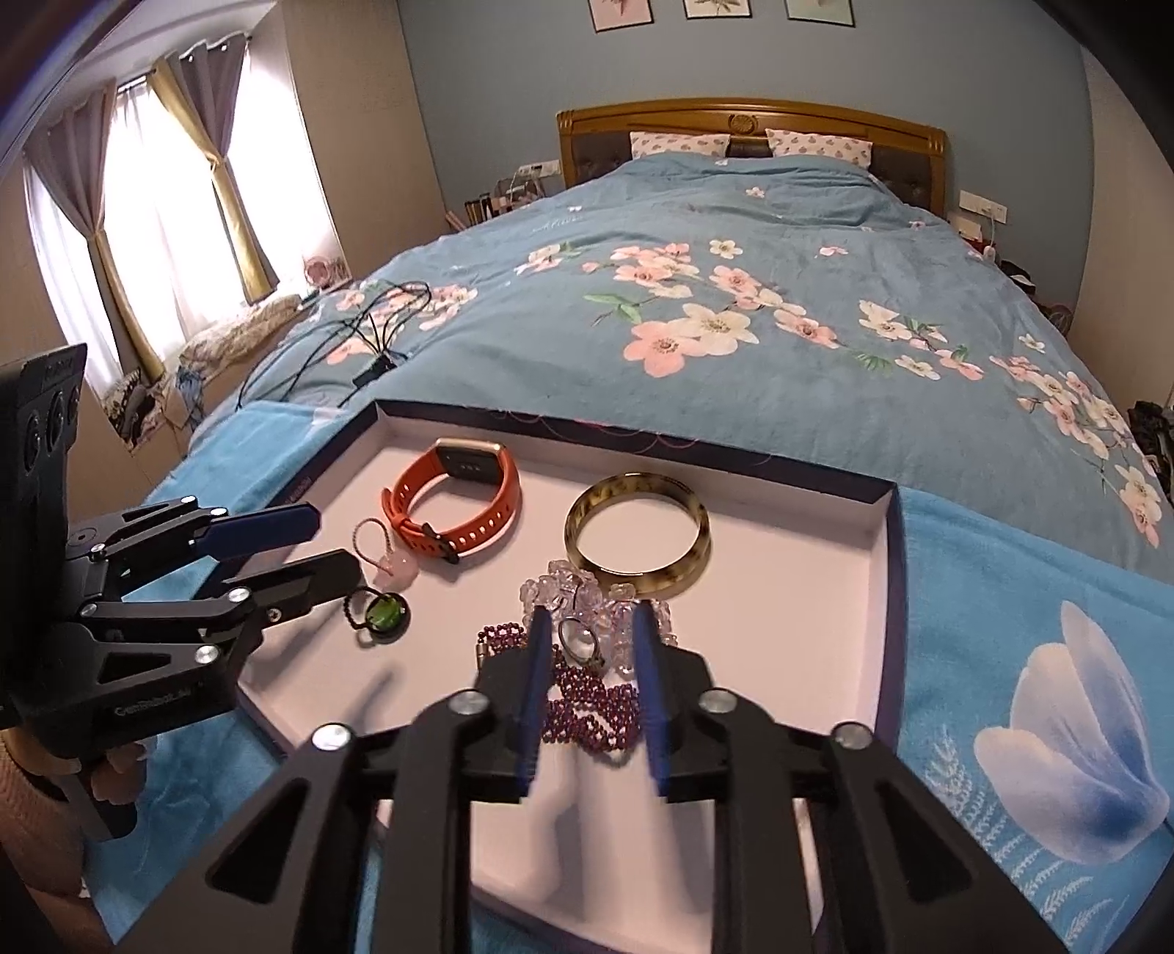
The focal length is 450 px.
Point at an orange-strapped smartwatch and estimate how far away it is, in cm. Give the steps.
Location: (478, 461)
Endpoints: (406, 542), (507, 450)
Span in pixels = sqrt((507 - 406)^2 + (542 - 450)^2) = 137 px
Physical span: about 6.5 cm
Distance from the camera = focal length * physical span / span in pixels = 450 * 6.5 / 137 = 21.4 cm
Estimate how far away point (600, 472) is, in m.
0.219
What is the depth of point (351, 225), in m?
1.816
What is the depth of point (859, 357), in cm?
41.7
